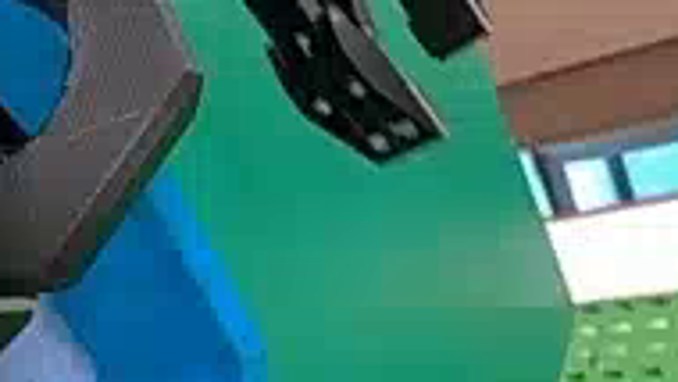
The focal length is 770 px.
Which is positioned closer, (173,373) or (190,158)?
(173,373)

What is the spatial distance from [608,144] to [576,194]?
1.313 ft

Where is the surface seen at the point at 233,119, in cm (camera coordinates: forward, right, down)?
(57.2, -7.8, -5.2)

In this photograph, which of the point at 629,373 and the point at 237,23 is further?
the point at 629,373

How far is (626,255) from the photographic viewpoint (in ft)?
4.71

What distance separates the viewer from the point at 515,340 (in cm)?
94.2

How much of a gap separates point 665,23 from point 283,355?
2313 millimetres

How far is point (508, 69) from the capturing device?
108.33 inches

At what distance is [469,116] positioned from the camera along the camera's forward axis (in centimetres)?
96.8

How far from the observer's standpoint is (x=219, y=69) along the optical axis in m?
0.57

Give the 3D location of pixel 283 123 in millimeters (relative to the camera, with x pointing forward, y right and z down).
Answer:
(626, -45, -54)

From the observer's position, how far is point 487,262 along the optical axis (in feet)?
3.00

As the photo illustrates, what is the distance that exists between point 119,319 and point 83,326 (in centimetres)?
2.8

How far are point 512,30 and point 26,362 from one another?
2501 millimetres

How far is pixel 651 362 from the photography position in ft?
3.26

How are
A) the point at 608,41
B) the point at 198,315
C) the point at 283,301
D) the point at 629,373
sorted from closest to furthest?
the point at 198,315 → the point at 283,301 → the point at 629,373 → the point at 608,41

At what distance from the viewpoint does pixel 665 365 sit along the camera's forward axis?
97.6 centimetres

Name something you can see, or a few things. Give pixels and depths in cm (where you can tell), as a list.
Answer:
- nut [130, 98]
- blue bin [208, 312]: 36.4 cm
